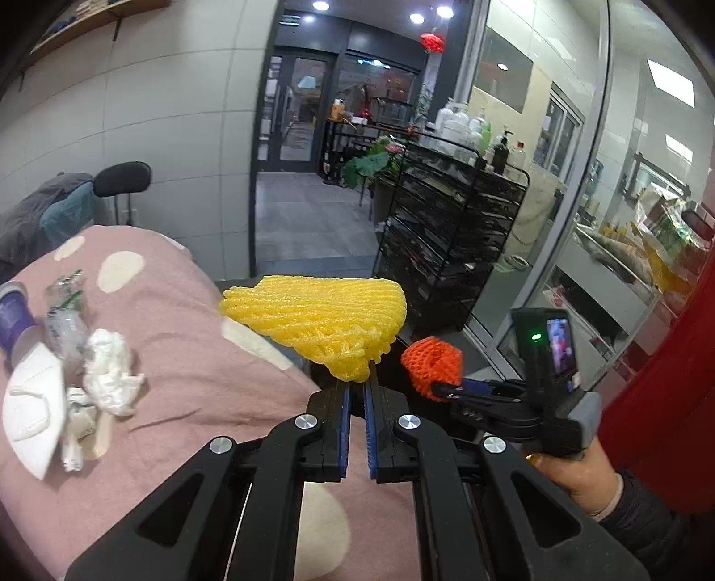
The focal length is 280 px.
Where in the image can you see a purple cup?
(10, 317)

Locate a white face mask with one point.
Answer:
(31, 411)

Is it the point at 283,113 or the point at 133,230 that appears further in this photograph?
the point at 283,113

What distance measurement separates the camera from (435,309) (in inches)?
47.34

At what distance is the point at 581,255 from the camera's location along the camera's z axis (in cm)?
81.0

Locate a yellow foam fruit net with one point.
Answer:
[317, 319]

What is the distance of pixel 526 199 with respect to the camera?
73.64 inches

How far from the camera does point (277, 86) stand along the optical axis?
2982 millimetres

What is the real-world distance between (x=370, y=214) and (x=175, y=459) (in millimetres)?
2986

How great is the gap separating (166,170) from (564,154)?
2921 millimetres

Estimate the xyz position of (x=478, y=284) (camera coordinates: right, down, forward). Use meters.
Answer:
(0.546, -0.069, 1.189)

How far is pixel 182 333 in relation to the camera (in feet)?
0.64

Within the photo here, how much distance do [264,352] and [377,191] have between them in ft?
6.62

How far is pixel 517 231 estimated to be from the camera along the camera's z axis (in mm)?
2072

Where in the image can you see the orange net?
(431, 361)

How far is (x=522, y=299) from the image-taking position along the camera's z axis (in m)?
1.04

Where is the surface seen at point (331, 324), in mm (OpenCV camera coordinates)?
(-13, 11, 122)

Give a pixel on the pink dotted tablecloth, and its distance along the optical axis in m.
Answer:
[188, 358], 0.177 m

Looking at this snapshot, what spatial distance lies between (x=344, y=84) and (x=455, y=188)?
12.334ft

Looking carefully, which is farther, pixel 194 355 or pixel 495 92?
pixel 495 92

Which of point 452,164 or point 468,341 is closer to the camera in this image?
point 452,164

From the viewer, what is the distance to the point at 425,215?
3.639ft
